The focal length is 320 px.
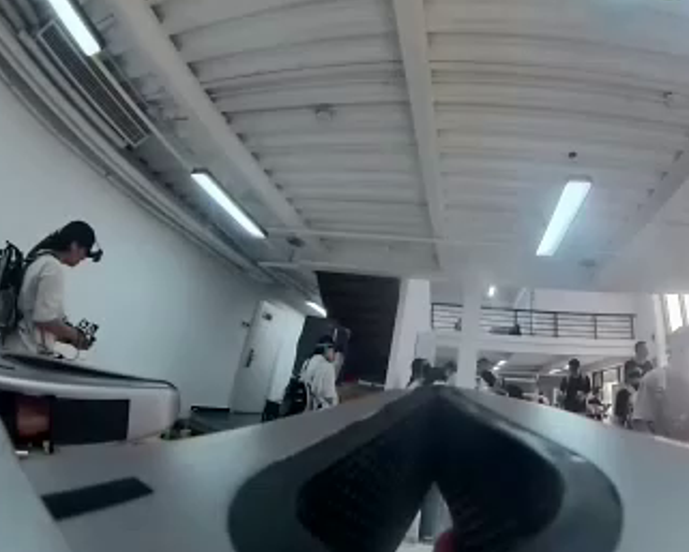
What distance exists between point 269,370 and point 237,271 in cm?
206.4

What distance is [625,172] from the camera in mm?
1730

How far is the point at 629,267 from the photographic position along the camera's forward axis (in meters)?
2.927

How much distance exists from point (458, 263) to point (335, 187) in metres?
1.861

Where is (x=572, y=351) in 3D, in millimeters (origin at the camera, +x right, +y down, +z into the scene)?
(4604, 1744, 5665)

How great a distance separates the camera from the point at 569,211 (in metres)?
1.904

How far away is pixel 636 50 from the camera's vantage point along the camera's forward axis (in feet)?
3.146

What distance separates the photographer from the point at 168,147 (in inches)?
112.66

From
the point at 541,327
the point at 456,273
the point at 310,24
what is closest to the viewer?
the point at 310,24

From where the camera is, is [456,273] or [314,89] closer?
[314,89]

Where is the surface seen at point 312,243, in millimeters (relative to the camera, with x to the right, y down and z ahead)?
(-423, -411, 4318)

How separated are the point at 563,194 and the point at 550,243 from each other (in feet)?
2.408

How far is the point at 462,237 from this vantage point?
331.1cm

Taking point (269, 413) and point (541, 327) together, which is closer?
point (269, 413)

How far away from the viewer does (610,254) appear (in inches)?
104.03

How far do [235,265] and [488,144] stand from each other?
165.75 inches

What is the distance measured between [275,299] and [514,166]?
16.720 ft

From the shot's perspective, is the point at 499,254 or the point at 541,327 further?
the point at 541,327

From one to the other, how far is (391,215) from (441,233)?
547 mm

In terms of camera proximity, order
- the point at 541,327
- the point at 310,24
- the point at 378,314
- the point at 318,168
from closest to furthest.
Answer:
1. the point at 310,24
2. the point at 318,168
3. the point at 378,314
4. the point at 541,327

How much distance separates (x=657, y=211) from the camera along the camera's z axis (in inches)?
68.05

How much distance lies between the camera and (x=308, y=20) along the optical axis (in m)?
1.521

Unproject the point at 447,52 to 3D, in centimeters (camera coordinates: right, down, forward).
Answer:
(49.7, -121.3, 144.9)
